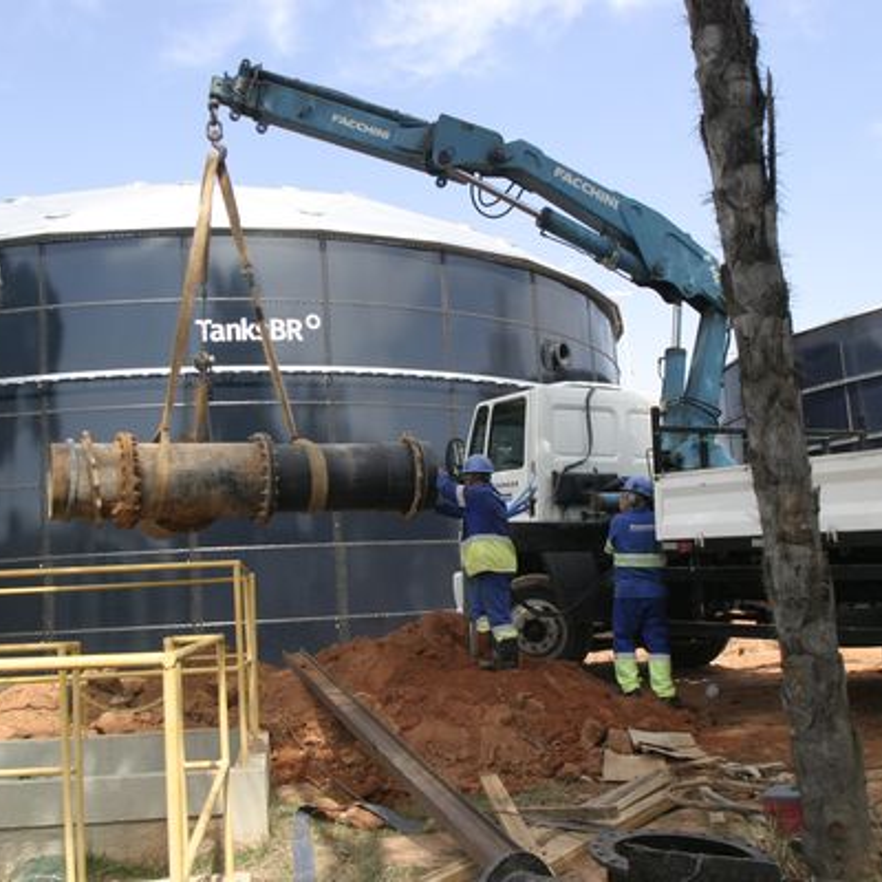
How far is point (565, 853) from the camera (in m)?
5.871
